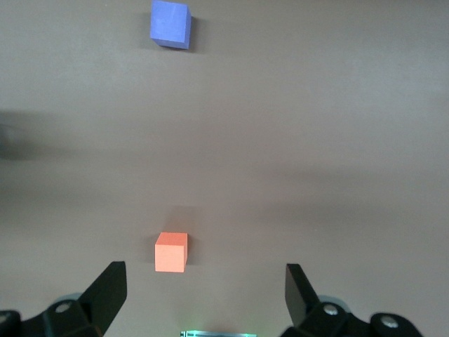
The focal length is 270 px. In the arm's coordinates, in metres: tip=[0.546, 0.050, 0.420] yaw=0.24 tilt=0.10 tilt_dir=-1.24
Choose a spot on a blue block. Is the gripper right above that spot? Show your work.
Blue block: at (170, 17)
Where the gripper would land: (217, 155)
Error right in the image ≈ -0.073 m
Error up in the image ≈ 0.250 m
Image right, in the arm's axes = (cos(yaw), sin(yaw)) = (cos(0.24), sin(0.24)) = (0.971, 0.238)
Image up, in the arm's axes = (-sin(yaw), cos(yaw)) = (-0.238, 0.971)
Move = error right × image right + error up × image up = -0.073 × (0.971, 0.238) + 0.250 × (-0.238, 0.971) = (-0.130, 0.225) m
Goal = tip + move = (0.546, 0.050) + (-0.130, 0.225) = (0.416, 0.275) m
Length of the move = √((-0.130)² + 0.225²) = 0.260 m
Lined up (within 0.02 m)? 0.260 ≥ 0.02, so no
